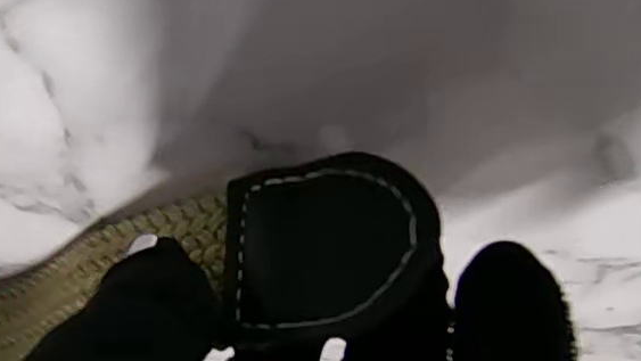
Q: What's the camera's distance to the point at (108, 52)? I need it in meters. Digits only.
A: 0.098
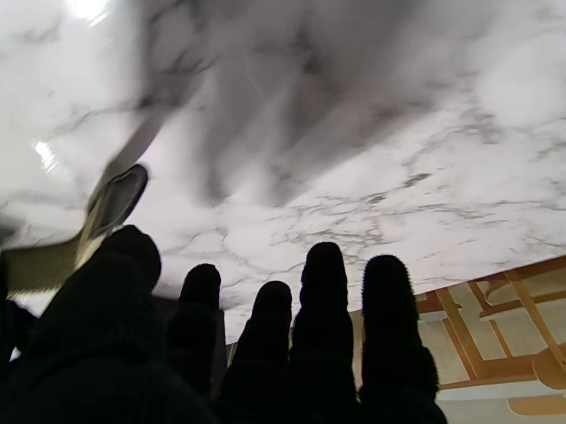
Q: What's the camera's distance to the point at (518, 145)? I need it in meters. Digits only.
A: 0.180
